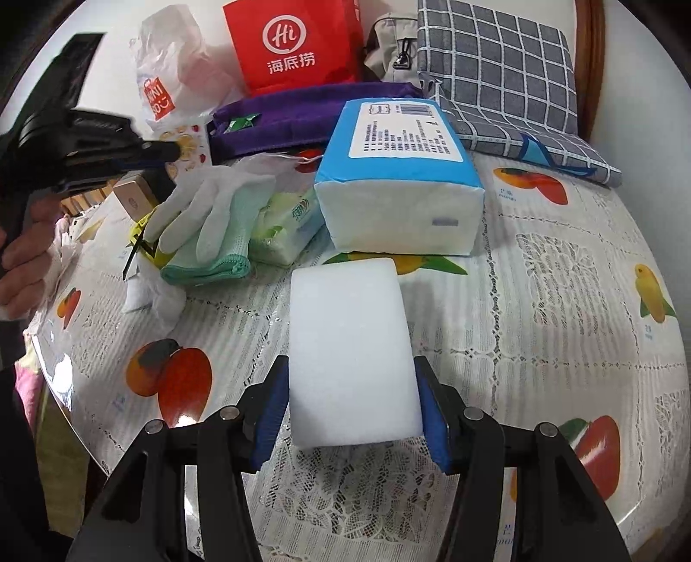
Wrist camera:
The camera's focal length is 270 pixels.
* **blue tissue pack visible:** yes
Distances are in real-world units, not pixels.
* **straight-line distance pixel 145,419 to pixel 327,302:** 138 mm
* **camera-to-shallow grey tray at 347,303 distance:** no shallow grey tray in this image
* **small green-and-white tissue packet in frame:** yes
